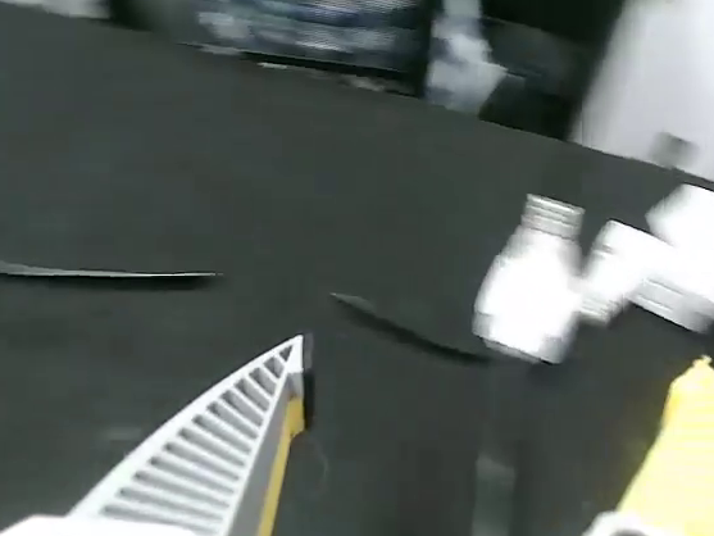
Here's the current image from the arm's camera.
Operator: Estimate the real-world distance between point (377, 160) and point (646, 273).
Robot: 0.160 m
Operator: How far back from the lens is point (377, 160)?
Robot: 0.355 m
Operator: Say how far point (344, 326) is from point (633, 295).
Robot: 0.156 m
